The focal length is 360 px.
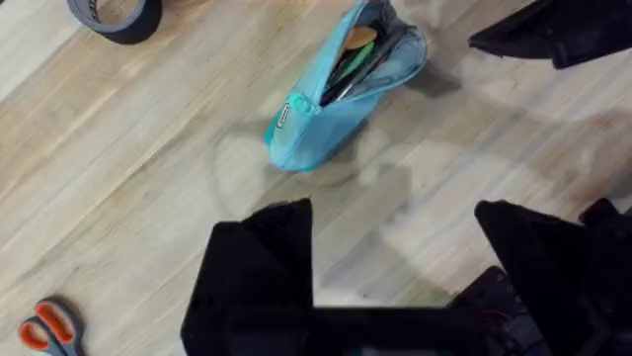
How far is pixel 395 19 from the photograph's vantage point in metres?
0.444

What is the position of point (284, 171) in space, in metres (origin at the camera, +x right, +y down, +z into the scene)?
(-0.038, -0.014, 0.487)

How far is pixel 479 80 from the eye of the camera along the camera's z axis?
48.6 cm

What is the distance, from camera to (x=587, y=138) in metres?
0.496

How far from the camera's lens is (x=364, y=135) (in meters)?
0.487

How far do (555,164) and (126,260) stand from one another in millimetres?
604

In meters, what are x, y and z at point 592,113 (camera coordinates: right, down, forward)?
(0.383, -0.094, 0.494)

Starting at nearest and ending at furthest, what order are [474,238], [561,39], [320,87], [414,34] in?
[561,39] → [320,87] → [414,34] → [474,238]

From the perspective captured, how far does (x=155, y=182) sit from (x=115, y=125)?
0.091 metres

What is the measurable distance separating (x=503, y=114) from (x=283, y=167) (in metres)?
0.309

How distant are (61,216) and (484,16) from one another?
626 mm

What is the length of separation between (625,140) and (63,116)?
763 mm

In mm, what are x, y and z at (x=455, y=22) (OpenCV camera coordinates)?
(190, -212, 479)

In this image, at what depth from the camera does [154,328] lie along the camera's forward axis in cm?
49.9

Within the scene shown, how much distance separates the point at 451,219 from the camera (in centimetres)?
49.9

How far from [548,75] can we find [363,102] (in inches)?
10.68

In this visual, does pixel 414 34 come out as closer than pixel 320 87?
No

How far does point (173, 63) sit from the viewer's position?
473 millimetres

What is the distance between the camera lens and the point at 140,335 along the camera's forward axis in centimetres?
49.9

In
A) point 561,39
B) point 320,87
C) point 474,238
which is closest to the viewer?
point 561,39

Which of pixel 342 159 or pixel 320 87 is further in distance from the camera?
pixel 342 159

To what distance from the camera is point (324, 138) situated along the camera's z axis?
16.87 inches
